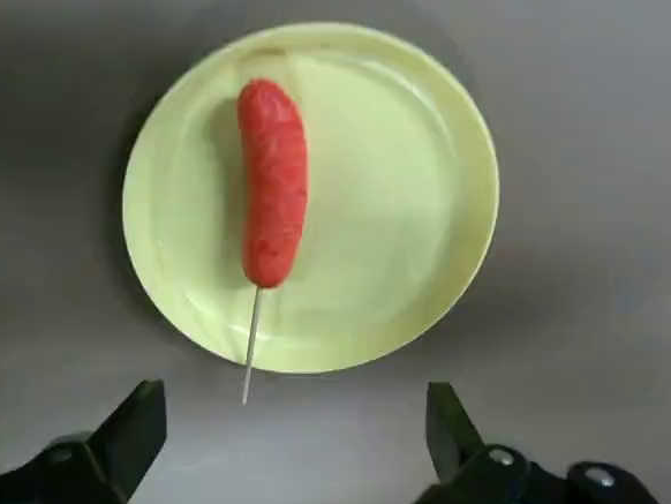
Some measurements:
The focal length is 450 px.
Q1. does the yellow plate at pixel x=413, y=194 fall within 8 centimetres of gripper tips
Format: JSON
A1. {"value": false}

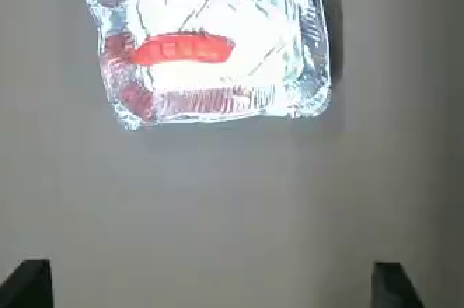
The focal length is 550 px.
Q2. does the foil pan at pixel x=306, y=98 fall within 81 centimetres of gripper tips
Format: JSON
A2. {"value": true}

